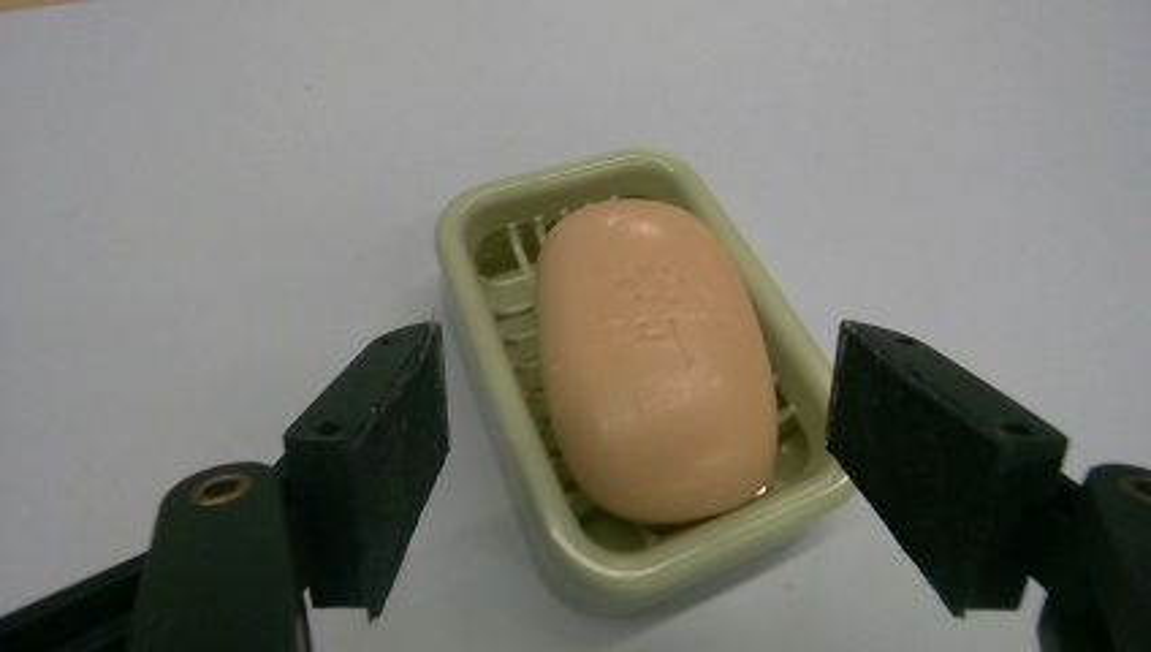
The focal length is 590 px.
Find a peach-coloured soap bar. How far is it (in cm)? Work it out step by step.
Location: (652, 354)
Opposite edges: (545, 377), (762, 343)
Size in pixels = √((762 - 545)² + (377 - 343)²) = 220 px
Physical size ≈ 5.4 cm
Depth = focal length × physical size / size in pixels = 590 × 5.4 / 220 = 14.5 cm
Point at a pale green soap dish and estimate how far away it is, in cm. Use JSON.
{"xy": [617, 563], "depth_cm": 12.4}
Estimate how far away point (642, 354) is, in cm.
13.9
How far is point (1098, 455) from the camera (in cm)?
17.7
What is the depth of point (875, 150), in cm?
24.2
